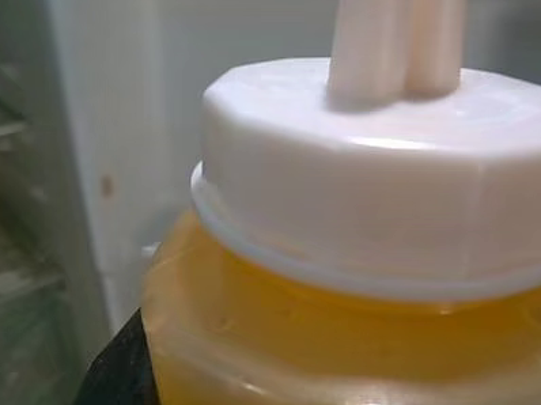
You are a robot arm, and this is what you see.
Input: Is the point at (x=246, y=273) or is the point at (x=67, y=46) the farther one from the camera?
Output: point at (x=67, y=46)
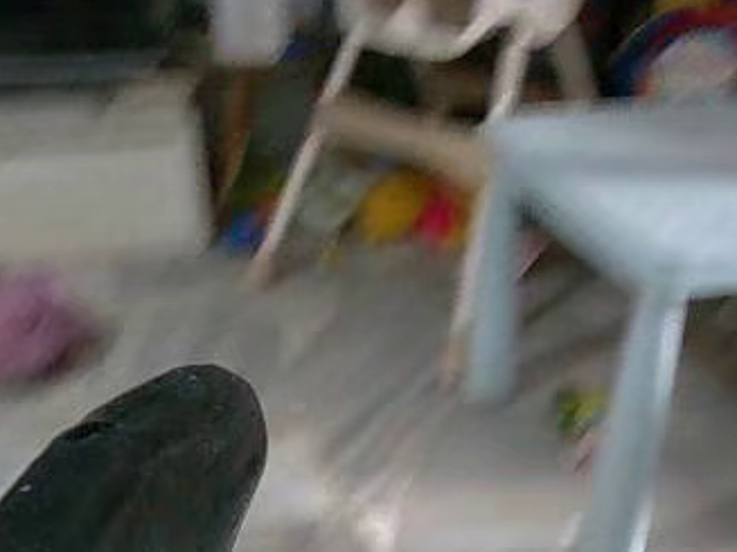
Input: Is the point at (x=634, y=206) or is the point at (x=246, y=429) the farther one from the camera?
Output: point at (x=634, y=206)
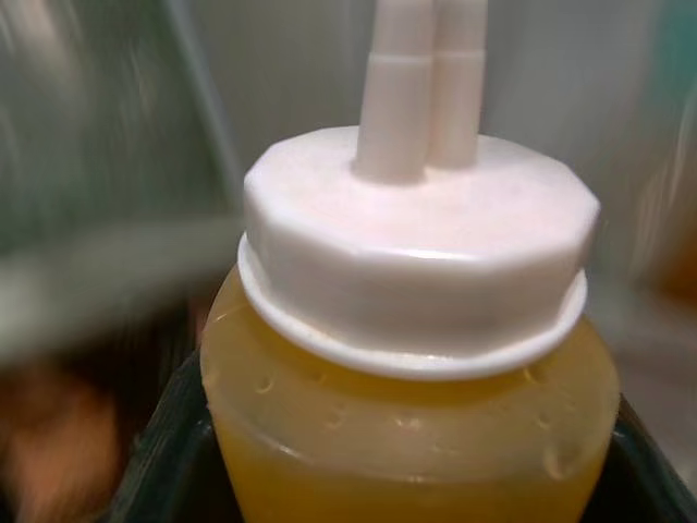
Input: Is the point at (x=123, y=52) or is the point at (x=509, y=274) the farther one from the camera?
Output: point at (x=123, y=52)
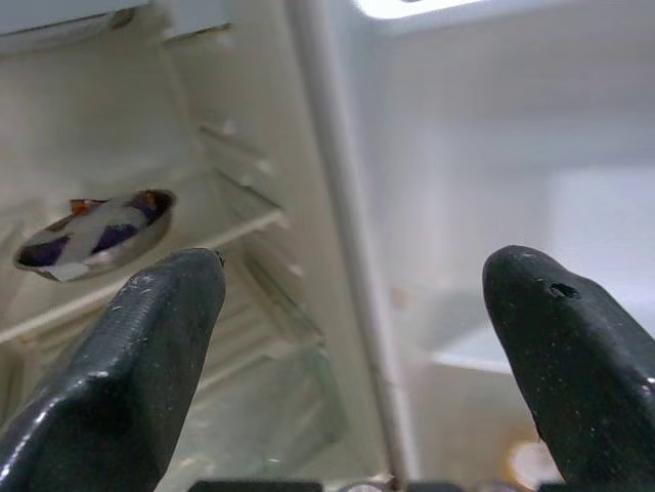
Input: Is the point at (x=361, y=241) or is the point at (x=45, y=277) the farther one from the camera?
Output: point at (x=45, y=277)
